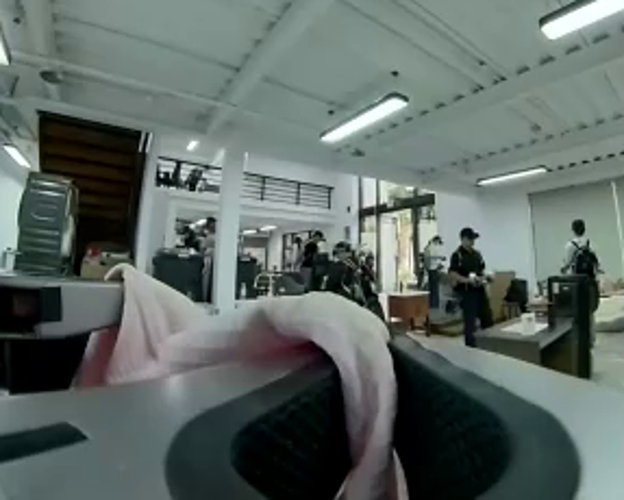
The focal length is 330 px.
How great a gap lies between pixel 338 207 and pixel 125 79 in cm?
332.0

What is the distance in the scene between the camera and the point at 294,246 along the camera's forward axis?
205.08 inches

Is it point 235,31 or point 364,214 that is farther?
point 364,214

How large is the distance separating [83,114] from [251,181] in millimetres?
2318

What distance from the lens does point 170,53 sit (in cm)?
251.3

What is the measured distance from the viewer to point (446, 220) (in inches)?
205.10

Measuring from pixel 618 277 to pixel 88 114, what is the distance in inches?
293.17

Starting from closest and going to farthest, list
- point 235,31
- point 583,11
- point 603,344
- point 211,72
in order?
1. point 583,11
2. point 235,31
3. point 211,72
4. point 603,344

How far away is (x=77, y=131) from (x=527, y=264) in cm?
660.6

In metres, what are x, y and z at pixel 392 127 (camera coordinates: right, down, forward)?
(0.952, -1.477, 3.709)

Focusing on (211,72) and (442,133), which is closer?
(211,72)

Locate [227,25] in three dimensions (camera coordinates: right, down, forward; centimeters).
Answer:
(-69.9, -161.2, 209.7)

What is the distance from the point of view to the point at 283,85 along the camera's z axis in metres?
2.994

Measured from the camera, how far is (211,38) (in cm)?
228.1

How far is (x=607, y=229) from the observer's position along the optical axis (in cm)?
372.6

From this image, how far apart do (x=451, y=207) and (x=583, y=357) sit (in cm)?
316.2

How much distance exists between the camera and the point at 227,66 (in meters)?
2.681

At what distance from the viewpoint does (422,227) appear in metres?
4.807

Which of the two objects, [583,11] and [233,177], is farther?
[233,177]

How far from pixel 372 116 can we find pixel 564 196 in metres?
3.618

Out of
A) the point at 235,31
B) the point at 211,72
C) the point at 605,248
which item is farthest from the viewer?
the point at 605,248

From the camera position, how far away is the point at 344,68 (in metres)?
2.589

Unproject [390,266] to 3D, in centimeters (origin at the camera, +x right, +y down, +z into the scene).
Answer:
(119.9, 27.6, 508.4)
